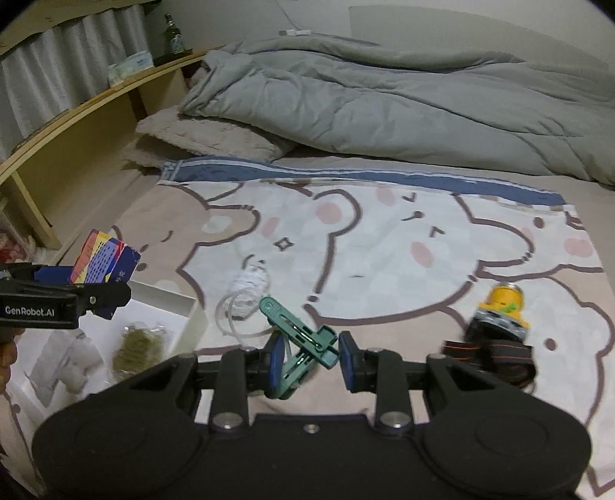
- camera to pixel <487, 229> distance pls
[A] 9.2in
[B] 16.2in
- [B] 16.2in
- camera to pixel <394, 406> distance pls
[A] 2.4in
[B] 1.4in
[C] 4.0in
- [A] 2.4in
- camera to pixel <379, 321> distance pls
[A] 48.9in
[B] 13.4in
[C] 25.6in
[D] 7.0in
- [B] 13.4in
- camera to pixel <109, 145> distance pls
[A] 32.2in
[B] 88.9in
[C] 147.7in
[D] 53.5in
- [A] 32.2in
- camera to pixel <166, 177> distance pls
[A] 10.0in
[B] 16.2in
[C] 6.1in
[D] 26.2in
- [D] 26.2in
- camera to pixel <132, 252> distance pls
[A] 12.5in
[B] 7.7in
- [B] 7.7in
